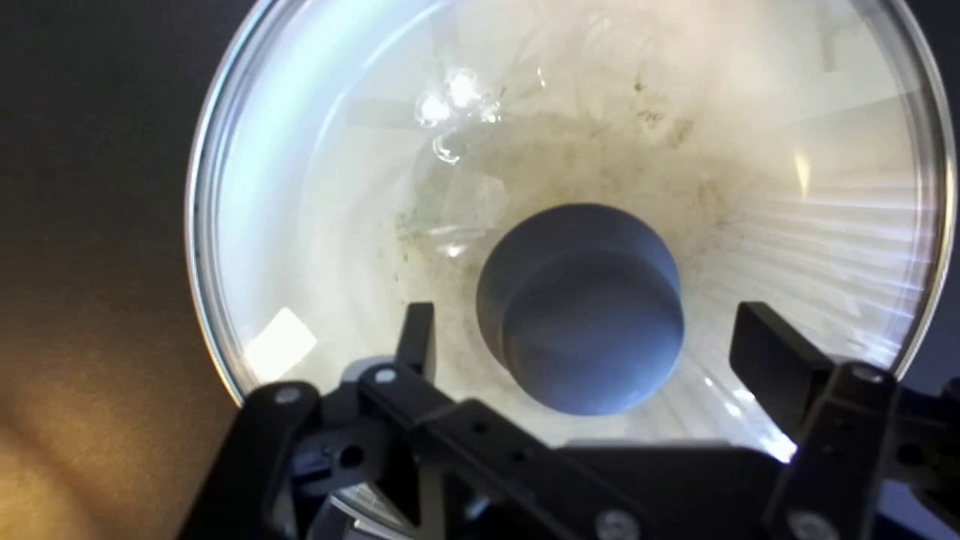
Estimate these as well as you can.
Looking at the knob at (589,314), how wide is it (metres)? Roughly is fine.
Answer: Something like 0.06 m.
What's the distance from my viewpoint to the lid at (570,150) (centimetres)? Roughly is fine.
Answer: About 26 cm.
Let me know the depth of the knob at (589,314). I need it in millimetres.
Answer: Looks like 155 mm.
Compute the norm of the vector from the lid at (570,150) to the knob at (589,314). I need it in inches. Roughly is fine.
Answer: approx 5 in
